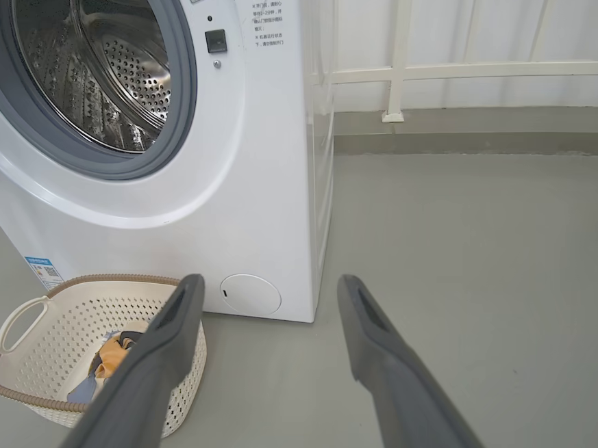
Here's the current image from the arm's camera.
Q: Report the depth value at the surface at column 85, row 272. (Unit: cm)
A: 59.5
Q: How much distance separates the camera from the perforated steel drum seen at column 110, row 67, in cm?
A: 64.1
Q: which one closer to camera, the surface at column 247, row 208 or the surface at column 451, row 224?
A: surface at column 247, row 208
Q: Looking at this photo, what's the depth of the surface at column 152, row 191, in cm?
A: 48.3
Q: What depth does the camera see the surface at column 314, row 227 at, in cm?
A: 47.7
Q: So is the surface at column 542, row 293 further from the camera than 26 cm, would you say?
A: Yep
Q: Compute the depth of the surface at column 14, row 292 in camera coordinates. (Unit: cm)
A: 70.5
